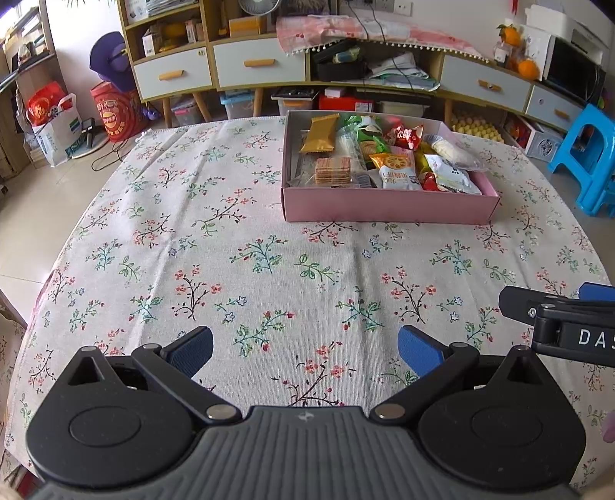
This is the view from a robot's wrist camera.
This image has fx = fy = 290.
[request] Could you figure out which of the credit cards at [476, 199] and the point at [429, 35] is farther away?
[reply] not found
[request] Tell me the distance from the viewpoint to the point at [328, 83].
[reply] 97.0 cm
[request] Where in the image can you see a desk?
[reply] [215, 246]
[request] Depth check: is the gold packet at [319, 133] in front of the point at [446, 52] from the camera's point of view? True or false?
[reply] true
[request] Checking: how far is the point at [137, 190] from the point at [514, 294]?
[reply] 43.4 cm
